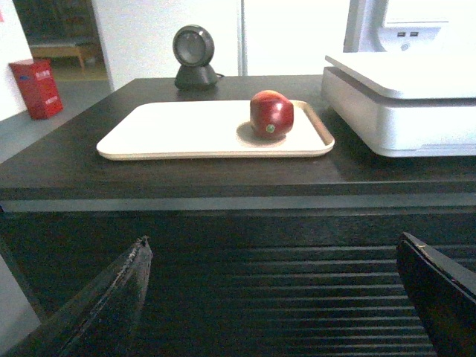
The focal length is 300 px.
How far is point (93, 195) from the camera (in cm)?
32.7
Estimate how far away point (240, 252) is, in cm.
35.3
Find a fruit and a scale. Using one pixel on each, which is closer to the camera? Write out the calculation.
Fruit: at (271, 111), depth ~ 37.9 cm
Scale: at (409, 103), depth ~ 30.5 cm
Comparison: 30.5 < 37.9
Closer to the camera: scale
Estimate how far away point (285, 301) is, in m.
0.391
